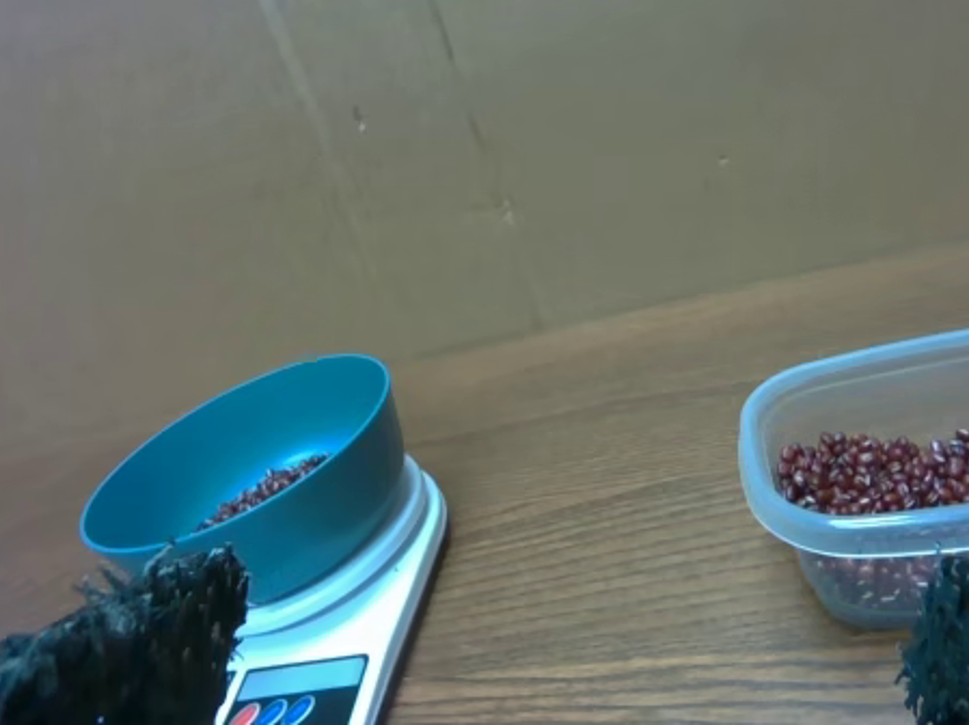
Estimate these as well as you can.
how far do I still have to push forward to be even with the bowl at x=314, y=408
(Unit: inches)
12.7 in

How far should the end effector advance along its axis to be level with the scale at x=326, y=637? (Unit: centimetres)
17.6 cm

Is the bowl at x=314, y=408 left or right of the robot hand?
left

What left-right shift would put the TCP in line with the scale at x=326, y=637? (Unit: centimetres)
12.9 cm to the left

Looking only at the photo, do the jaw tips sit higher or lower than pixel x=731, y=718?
higher

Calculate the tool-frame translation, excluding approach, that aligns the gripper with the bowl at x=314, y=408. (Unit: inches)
7.1 in to the left, 6.4 in down

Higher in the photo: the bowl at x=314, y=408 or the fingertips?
the bowl at x=314, y=408

